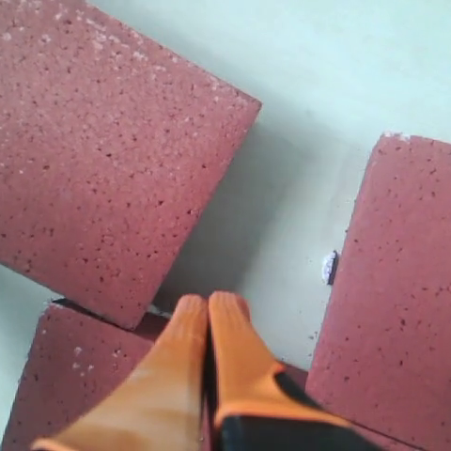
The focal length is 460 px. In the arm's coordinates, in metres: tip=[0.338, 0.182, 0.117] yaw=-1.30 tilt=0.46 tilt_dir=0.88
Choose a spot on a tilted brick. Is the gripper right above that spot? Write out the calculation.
Tilted brick: pixel (74, 151)
Spot straight below the gripper: (274, 269)
Error right in the picture ≈ -0.074 m
Error up in the picture ≈ 0.054 m
Picture right, in the arm's axes = (cos(yaw), sin(yaw)) = (cos(-1.30), sin(-1.30)) = (0.267, -0.964)
Picture up, in the arm's axes = (-sin(yaw), cos(yaw)) = (0.964, 0.267)
Move = error right · picture right + error up · picture up = -0.074 · (0.267, -0.964) + 0.054 · (0.964, 0.267) = (0.032, 0.086) m
Goal = tip + move = (0.338, 0.182) + (0.032, 0.086) = (0.370, 0.268) m
Length of the move = √(0.032² + 0.086²) = 0.092 m
Lined up (within 0.02 m)? 0.092 ≥ 0.02, so no
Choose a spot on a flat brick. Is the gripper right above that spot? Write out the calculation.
Flat brick: pixel (426, 283)
Spot straight below the gripper: (274, 269)
Error right in the picture ≈ 0.066 m
Error up in the picture ≈ 0.002 m
Picture right, in the arm's axes = (cos(yaw), sin(yaw)) = (cos(-1.30), sin(-1.30)) = (0.267, -0.964)
Picture up, in the arm's axes = (-sin(yaw), cos(yaw)) = (0.964, 0.267)
Move = error right · picture right + error up · picture up = 0.066 · (0.267, -0.964) + 0.002 · (0.964, 0.267) = (0.020, -0.063) m
Goal = tip + move = (0.338, 0.182) + (0.020, -0.063) = (0.358, 0.119) m
Length of the move = √(0.020² + (-0.063)²) = 0.066 m
Lined up (within 0.02 m)? 0.066 ≥ 0.02, so no
